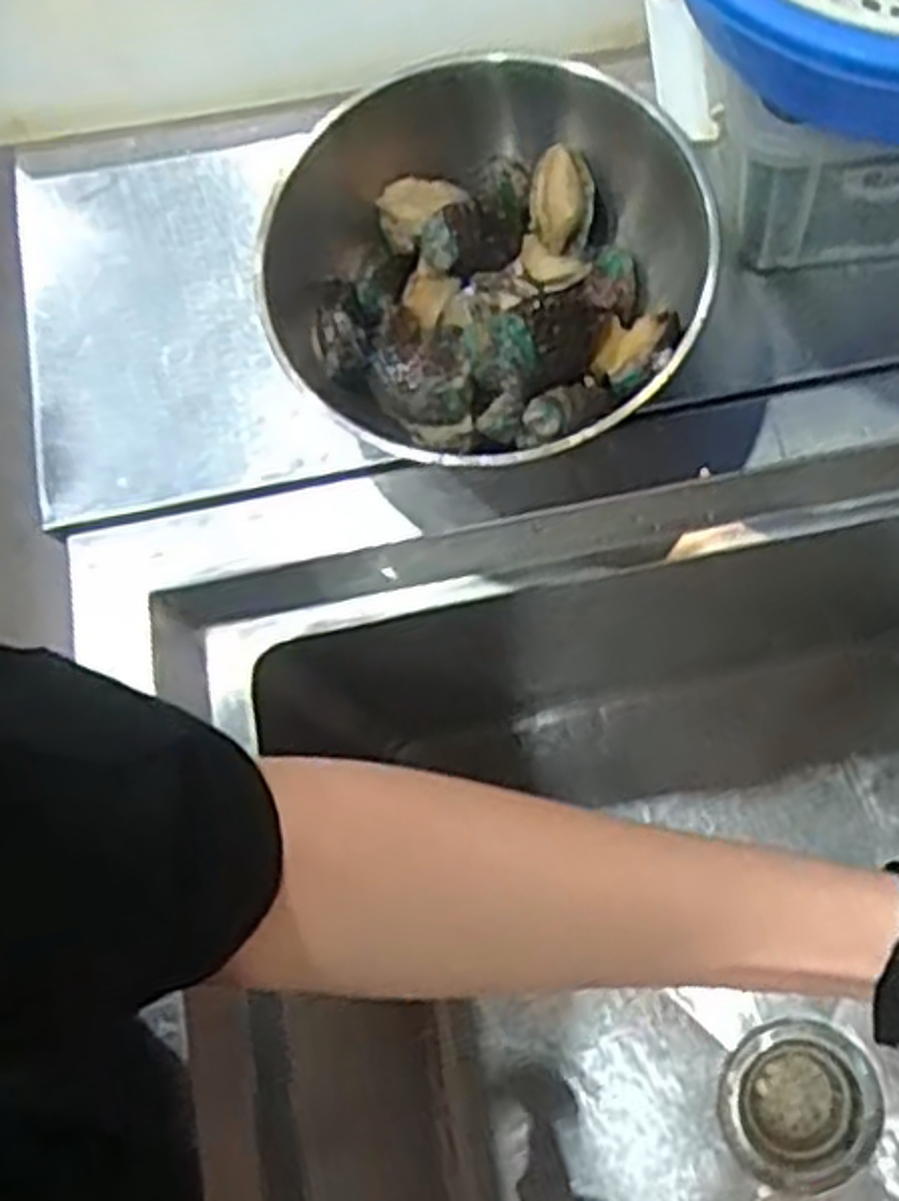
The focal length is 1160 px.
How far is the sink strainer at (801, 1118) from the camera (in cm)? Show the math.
Opposite edges: (797, 1017), (798, 1197)
Physical size ~ 13.2 cm
Apparent size = sqrt((798 - 797)**2 + (1197 - 1017)**2) = 180 px
Distance = focal length * physical size / apparent size = 1160 * 13.2 / 180 = 85.1 cm
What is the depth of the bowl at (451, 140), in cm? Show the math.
Opposite edges: (256, 251), (722, 251)
Physical size ~ 23.8 cm
Apparent size = 722 - 256 = 466 px
Distance = focal length * physical size / apparent size = 1160 * 23.8 / 466 = 59.2 cm
